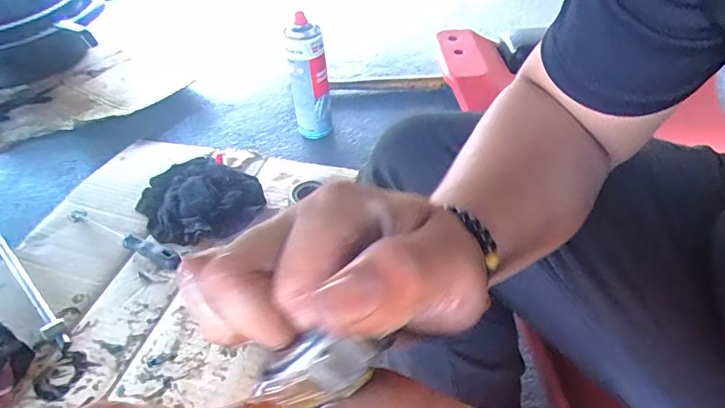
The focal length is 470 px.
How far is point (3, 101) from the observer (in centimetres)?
100.0

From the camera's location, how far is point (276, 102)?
95.1cm

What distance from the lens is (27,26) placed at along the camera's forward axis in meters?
0.90

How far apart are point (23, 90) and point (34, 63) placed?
0.210 ft

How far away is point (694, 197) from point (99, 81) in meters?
1.08

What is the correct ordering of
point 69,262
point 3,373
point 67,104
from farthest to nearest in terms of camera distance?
point 67,104 > point 69,262 > point 3,373

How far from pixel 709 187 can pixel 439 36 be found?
2.086 feet

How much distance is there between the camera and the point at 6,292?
2.066 ft

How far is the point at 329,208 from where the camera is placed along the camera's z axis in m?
0.17

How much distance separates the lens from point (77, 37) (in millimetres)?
971

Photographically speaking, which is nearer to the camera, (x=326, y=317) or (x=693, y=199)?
(x=326, y=317)

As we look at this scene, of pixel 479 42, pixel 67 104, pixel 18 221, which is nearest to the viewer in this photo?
pixel 18 221

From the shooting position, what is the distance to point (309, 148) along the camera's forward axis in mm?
858

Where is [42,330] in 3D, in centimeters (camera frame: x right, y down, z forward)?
(-38.8, 15.3, 57.4)

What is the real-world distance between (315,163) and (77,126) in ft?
1.46

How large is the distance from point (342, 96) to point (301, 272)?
805 millimetres

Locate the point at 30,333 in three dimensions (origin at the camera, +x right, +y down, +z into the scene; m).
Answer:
(-0.416, 0.162, 0.593)

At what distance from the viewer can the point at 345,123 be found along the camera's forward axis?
886 millimetres

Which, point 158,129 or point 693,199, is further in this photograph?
point 158,129

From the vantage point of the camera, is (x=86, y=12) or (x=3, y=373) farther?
(x=86, y=12)

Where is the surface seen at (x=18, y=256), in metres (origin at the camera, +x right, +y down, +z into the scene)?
(-0.487, 0.074, 0.671)

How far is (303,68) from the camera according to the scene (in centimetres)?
76.6

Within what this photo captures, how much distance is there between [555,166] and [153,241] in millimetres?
575
